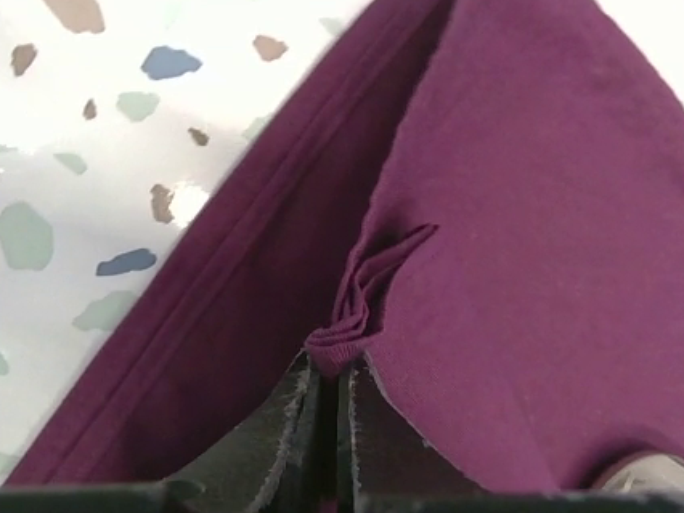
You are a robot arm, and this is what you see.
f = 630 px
Q1. Do we move right or left to line up with the cloth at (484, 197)?
A1. right

Q2. What's the remaining forward stroke to the cloth (cm)? A rough figure will do.
A2. ~8 centimetres

